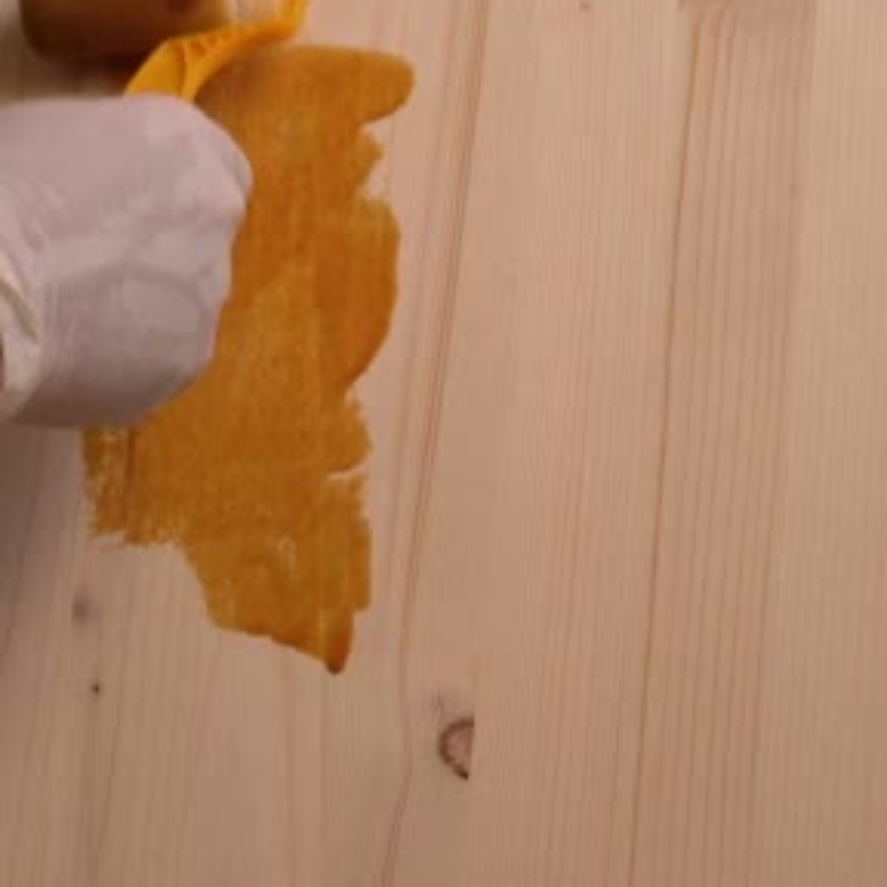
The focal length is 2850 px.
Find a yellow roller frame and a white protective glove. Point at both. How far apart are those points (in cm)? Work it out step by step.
Yellow roller frame: at (232, 38), depth ≈ 91.9 cm
White protective glove: at (90, 247), depth ≈ 84.2 cm
Offset across the image ≈ 8.0 cm
Depth offset = 91.9 - 84.2 = 7.7 cm
Distance = sqrt(offset across the image^2 + depth offset^2) = sqrt(8.0^2 + 7.7^2) = 11.1 cm
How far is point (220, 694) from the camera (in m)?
0.879
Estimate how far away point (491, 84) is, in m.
0.917
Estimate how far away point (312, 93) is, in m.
0.928
